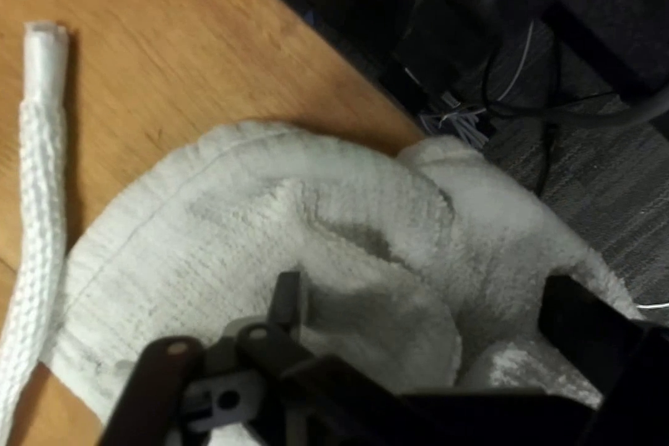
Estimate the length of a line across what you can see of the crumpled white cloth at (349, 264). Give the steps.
Real size ≈ 19.3 cm
Endpoints: (66, 274), (601, 257)
Size in the image = √((601 - 66)² + (274 - 257)²) = 535 px
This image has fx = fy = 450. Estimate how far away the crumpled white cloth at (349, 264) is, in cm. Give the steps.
Depth = focal length × real size / size in the image = 450 × 19.3 / 535 = 16.2 cm
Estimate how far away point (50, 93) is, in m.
0.160
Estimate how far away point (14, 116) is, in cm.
16.6
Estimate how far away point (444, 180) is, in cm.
15.2
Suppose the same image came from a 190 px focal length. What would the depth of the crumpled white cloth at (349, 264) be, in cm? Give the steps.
Depth = focal length × real size / size in the image = 190 × 19.3 / 535 = 6.9 cm
